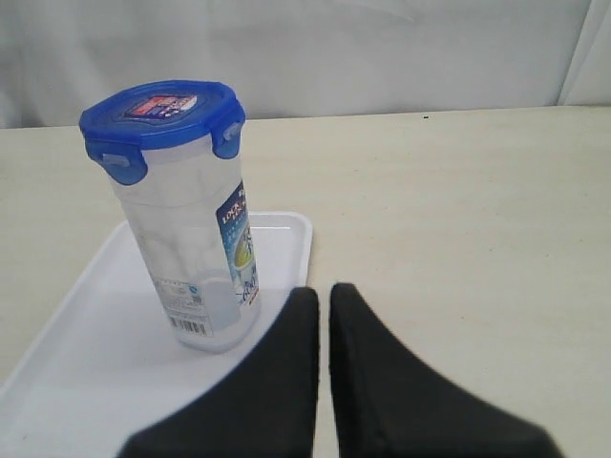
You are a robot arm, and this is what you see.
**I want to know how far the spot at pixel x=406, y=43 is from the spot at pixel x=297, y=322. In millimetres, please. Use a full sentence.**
The segment joining the spot at pixel x=406, y=43 and the spot at pixel x=297, y=322 has a length of 586mm.

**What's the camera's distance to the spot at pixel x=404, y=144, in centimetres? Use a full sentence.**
The distance from the camera to the spot at pixel x=404, y=144 is 58.9cm.

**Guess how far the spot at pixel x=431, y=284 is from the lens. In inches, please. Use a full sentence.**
Along the camera's viewing axis, the spot at pixel x=431, y=284 is 15.1in out.

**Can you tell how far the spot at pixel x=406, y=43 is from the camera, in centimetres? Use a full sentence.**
Relative to the camera, the spot at pixel x=406, y=43 sits at a depth of 61.2cm.

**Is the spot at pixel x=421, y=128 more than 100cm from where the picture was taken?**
no

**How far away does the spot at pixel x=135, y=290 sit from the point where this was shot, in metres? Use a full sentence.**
The distance between the lens and the spot at pixel x=135, y=290 is 0.408m.

